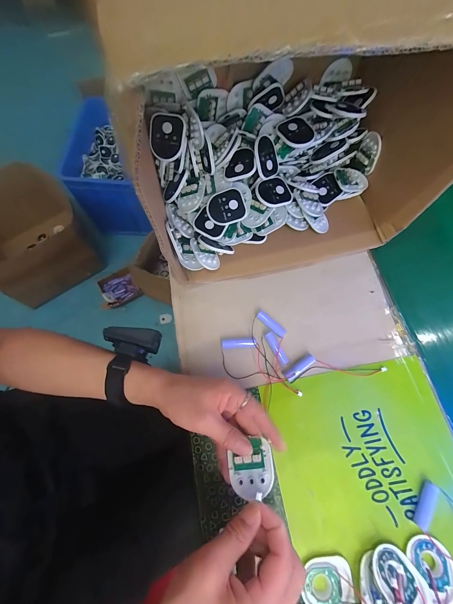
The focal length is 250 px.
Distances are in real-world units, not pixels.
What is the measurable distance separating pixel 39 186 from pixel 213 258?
1152 mm

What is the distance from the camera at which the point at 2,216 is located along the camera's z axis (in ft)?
3.957

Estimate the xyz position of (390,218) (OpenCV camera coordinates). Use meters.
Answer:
(0.257, -0.131, 0.389)

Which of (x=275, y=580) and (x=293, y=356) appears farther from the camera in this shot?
(x=293, y=356)

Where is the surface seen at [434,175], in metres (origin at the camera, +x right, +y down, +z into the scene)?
(0.257, -0.157, 0.307)

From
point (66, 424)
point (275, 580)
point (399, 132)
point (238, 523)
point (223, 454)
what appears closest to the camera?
point (275, 580)

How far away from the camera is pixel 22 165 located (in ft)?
3.312

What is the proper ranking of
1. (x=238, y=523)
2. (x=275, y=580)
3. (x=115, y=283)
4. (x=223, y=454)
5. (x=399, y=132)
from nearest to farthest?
1. (x=275, y=580)
2. (x=238, y=523)
3. (x=223, y=454)
4. (x=399, y=132)
5. (x=115, y=283)

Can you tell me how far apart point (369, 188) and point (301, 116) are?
0.522 ft

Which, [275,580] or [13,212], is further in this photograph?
[13,212]

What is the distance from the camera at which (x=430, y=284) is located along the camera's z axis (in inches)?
26.82

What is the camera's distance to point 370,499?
30.6 cm

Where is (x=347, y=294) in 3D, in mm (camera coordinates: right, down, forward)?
(193, -12, 397)

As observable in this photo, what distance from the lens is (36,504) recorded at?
330 mm

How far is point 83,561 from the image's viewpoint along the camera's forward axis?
1.035ft

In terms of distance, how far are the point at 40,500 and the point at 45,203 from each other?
127.4 cm

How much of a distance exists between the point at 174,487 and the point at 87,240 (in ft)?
4.156

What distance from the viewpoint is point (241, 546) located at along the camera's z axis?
0.219 metres

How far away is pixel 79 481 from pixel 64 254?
3.233ft

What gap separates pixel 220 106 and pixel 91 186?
2.930 ft

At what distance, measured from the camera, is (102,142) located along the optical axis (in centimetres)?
123.1

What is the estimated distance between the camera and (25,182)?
1.071m
